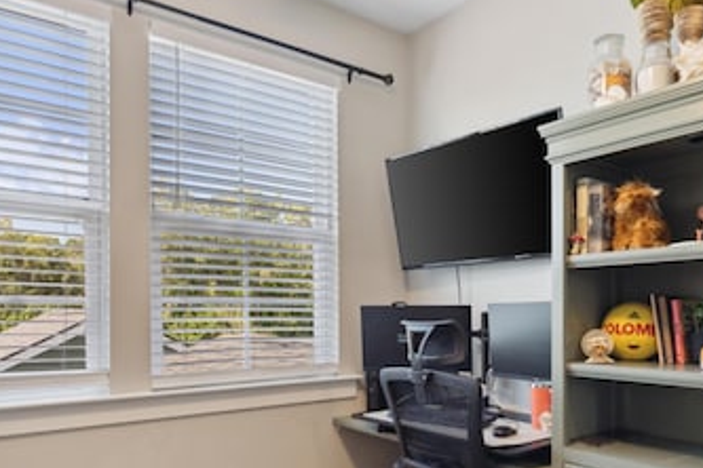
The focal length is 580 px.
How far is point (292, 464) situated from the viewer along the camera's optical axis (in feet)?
8.54

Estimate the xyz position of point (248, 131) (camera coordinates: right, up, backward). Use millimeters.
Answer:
(-454, 443, -2762)

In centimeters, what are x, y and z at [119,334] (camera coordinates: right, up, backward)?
(-89, -40, -230)

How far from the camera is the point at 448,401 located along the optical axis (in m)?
1.86

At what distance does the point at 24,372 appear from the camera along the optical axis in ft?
6.99

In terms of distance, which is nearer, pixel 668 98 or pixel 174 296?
pixel 668 98

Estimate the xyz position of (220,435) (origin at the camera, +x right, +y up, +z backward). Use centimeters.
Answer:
(-56, -87, -244)

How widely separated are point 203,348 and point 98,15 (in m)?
1.34

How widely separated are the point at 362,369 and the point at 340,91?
1399 mm

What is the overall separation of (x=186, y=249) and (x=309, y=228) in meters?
0.61

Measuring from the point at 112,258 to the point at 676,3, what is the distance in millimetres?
2115

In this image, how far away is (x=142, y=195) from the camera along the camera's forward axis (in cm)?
242

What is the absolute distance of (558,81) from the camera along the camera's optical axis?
2444mm

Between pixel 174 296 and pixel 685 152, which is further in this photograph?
pixel 174 296

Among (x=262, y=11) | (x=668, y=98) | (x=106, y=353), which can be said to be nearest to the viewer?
(x=668, y=98)

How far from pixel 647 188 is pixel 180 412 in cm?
193

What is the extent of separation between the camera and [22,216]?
221 cm

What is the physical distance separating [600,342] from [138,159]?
1.87m

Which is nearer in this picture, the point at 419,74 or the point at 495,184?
the point at 495,184

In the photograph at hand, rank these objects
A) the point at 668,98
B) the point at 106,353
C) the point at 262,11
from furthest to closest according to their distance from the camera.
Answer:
the point at 262,11
the point at 106,353
the point at 668,98

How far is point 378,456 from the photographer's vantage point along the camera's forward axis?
2.86 meters

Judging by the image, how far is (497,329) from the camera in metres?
2.42

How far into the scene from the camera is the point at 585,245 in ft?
6.07
